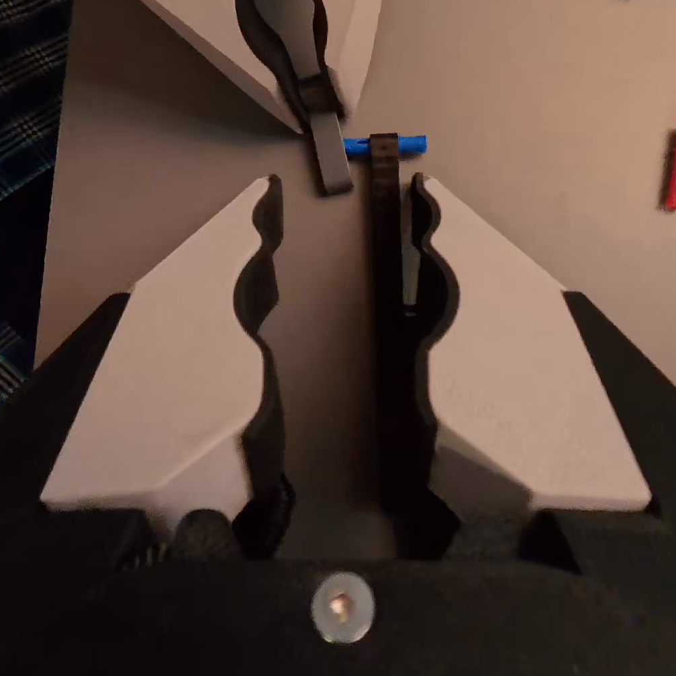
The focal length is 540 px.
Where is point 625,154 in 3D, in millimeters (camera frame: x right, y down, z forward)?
(81, -52, 143)

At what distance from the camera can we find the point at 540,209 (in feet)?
0.48

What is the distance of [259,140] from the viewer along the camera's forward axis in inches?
6.02

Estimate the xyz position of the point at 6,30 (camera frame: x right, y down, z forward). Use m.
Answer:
(-0.124, -0.116, 0.187)

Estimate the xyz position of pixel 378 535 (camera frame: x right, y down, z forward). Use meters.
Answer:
(0.012, 0.051, 0.161)

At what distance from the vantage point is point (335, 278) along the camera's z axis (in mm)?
155

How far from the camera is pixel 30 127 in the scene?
0.20 meters

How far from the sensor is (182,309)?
90 millimetres

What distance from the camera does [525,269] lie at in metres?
0.10

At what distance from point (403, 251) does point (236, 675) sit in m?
0.12

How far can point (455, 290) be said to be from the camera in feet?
0.31

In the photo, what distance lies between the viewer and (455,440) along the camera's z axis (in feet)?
0.24

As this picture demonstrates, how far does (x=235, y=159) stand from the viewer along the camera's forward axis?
0.506 feet

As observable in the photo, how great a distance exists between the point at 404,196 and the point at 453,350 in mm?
79
